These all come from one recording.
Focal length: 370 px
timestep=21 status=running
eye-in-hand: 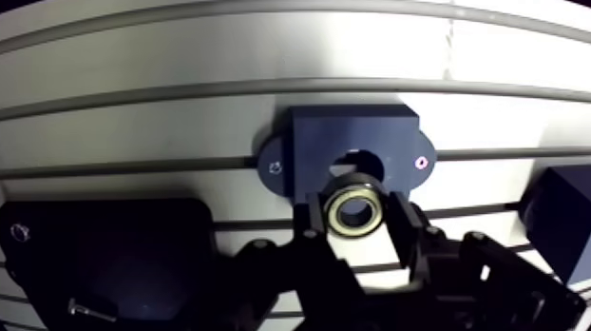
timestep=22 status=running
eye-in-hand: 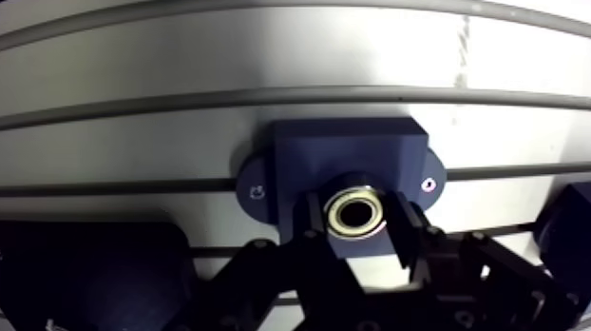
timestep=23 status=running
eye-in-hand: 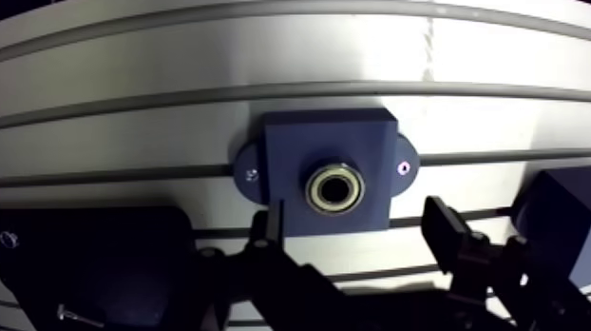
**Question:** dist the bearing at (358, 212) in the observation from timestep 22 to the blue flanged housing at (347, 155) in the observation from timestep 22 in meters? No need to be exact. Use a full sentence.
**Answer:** The segment joining the bearing at (358, 212) in the observation from timestep 22 and the blue flanged housing at (347, 155) in the observation from timestep 22 has a length of 0.03 m.

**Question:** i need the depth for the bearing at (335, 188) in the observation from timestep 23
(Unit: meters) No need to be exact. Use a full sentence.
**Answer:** The bearing at (335, 188) in the observation from timestep 23 sits 0.21 m from the camera.

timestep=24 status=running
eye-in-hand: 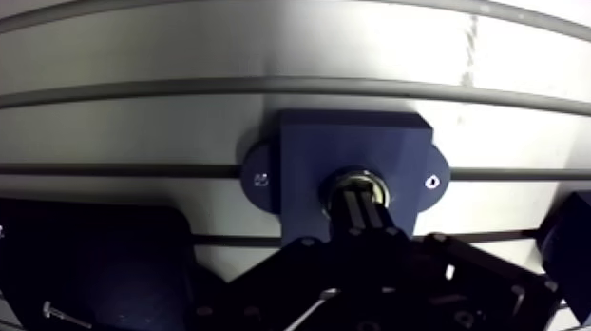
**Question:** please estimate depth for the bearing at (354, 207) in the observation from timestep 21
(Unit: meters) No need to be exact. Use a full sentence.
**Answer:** The camera is separated from the bearing at (354, 207) in the observation from timestep 21 by 0.18 m.

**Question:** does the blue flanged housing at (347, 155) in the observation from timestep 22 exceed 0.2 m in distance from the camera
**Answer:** nope

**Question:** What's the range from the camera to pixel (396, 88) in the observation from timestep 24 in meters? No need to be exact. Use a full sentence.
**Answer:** The scene depth at pixel (396, 88) in the observation from timestep 24 is 0.19 m.

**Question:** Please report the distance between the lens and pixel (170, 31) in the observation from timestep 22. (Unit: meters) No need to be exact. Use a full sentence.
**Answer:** The distance between the lens and pixel (170, 31) in the observation from timestep 22 is 0.16 m.

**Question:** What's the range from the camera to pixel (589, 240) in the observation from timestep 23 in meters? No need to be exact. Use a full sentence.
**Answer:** The depth of pixel (589, 240) in the observation from timestep 23 is 0.19 m.

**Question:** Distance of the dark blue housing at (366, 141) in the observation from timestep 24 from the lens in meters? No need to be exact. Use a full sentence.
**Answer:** The dark blue housing at (366, 141) in the observation from timestep 24 sits 0.17 m from the camera.

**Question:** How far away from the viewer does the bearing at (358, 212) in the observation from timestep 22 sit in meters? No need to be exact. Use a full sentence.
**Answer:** Measured from the camera, the bearing at (358, 212) in the observation from timestep 22 is 0.18 m away.

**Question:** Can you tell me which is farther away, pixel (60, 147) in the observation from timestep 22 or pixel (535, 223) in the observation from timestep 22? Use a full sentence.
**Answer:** Of the two, pixel (60, 147) in the observation from timestep 22 and pixel (535, 223) in the observation from timestep 22, the farther is pixel (535, 223) in the observation from timestep 22.

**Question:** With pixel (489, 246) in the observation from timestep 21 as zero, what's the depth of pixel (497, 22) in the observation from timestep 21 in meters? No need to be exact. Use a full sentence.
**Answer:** Pixel (497, 22) in the observation from timestep 21 is more remote from the camera than pixel (489, 246) in the observation from timestep 21 by 0.09 m.

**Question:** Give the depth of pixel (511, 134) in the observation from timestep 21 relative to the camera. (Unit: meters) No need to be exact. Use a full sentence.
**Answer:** Measured from the camera, pixel (511, 134) in the observation from timestep 21 is 0.24 m away.

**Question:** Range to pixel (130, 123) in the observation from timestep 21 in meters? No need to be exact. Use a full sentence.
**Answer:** The depth of pixel (130, 123) in the observation from timestep 21 is 0.22 m.

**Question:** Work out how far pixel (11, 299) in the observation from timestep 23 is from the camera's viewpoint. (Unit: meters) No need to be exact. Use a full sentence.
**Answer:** From the look of it, pixel (11, 299) in the observation from timestep 23 is 0.29 m from the camera.

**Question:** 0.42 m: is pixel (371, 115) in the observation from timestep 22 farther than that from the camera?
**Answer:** nope

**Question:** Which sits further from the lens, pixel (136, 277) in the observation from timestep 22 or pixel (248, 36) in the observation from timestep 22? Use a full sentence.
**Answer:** Between pixel (136, 277) in the observation from timestep 22 and pixel (248, 36) in the observation from timestep 22, the one that lies farther from the camera is pixel (136, 277) in the observation from timestep 22.

